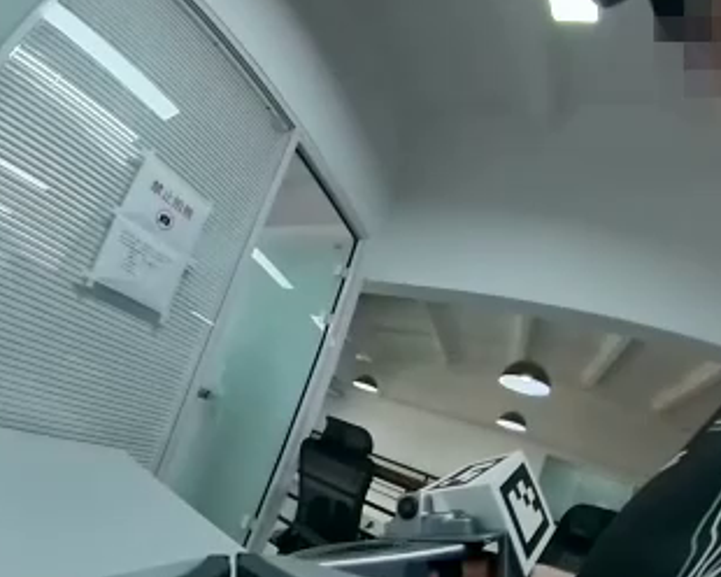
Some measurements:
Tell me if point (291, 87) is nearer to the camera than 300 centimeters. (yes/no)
Yes

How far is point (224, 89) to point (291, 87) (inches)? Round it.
It's about 18 inches.

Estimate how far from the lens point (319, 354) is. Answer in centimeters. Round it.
Its depth is about 221 centimeters.

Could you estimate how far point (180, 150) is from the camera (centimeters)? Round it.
Looks like 118 centimeters.

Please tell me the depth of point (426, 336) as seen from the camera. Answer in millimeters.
6580 millimeters, roughly.

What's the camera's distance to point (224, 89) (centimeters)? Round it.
Approximately 137 centimeters.

